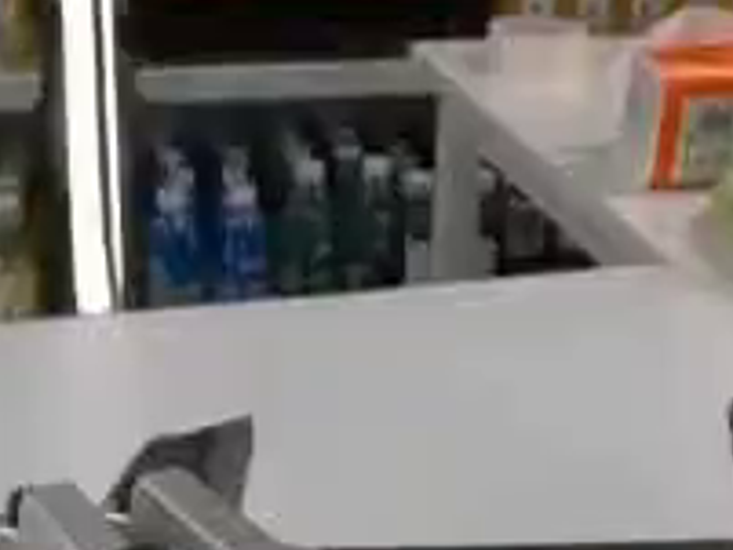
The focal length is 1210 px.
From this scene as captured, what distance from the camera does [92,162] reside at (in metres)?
1.276

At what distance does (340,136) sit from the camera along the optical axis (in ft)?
5.092

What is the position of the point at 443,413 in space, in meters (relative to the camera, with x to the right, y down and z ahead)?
(0.036, 0.063, 0.565)

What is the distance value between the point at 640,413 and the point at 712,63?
1.221ft

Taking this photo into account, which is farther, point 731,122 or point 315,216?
point 315,216

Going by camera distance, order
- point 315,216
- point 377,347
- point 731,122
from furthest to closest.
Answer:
point 315,216
point 731,122
point 377,347

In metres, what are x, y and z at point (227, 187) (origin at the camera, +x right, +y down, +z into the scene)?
(-0.161, -0.105, 1.449)

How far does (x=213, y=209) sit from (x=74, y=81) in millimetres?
276

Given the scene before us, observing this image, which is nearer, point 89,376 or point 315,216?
point 89,376

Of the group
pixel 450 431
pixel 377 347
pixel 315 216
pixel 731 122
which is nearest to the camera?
pixel 450 431

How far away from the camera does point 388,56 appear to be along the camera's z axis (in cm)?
140.2

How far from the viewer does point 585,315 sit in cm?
66.4

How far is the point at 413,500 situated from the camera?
0.502m

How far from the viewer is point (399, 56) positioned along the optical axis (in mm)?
1407

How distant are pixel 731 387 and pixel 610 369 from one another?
0.198 feet

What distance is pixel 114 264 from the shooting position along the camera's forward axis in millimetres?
1335

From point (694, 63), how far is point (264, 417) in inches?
17.92

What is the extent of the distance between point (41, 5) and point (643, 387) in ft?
3.044

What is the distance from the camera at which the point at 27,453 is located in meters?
0.527

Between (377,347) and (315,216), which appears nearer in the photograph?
(377,347)

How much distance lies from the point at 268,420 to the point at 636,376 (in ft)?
0.610

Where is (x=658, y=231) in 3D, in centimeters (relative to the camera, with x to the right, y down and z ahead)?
(19.4, -2.9, 78.9)

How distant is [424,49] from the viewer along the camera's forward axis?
4.035ft
